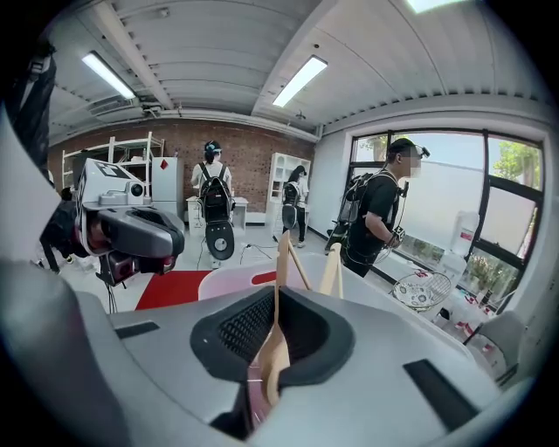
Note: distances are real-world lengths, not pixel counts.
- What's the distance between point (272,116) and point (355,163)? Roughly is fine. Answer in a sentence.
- Going straight from point (272,116) to point (355,163) covers 2.4 m.
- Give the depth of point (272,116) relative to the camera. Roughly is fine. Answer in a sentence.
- Point (272,116) sits 3.0 m from the camera.
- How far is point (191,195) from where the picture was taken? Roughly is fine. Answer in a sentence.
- The estimated depth of point (191,195) from the camera is 3.0 m.
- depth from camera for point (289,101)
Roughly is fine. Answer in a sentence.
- The camera is separated from point (289,101) by 2.2 m.
